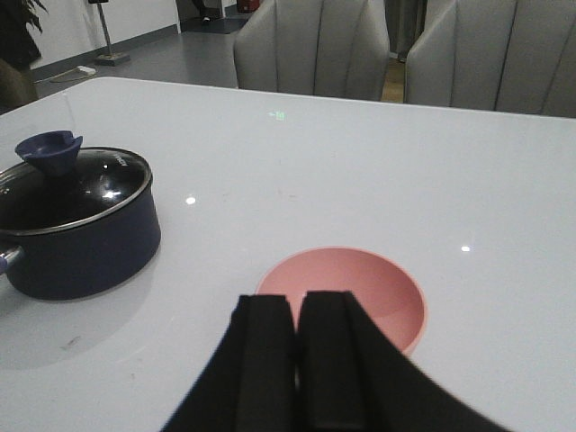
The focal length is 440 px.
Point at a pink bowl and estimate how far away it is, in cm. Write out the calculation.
Location: (389, 294)
Opposite edges: (271, 269), (426, 314)
Apparent size = sqrt((426 - 271)^2 + (314 - 269)^2) = 161 px
True size ≈ 13.0 cm
Depth = focal length * true size / apparent size = 440 * 13.0 / 161 = 35.5 cm
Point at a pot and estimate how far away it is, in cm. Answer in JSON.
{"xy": [81, 229], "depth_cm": 39.8}
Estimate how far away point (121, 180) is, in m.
0.468
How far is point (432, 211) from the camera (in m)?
0.551
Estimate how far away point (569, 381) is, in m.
0.346
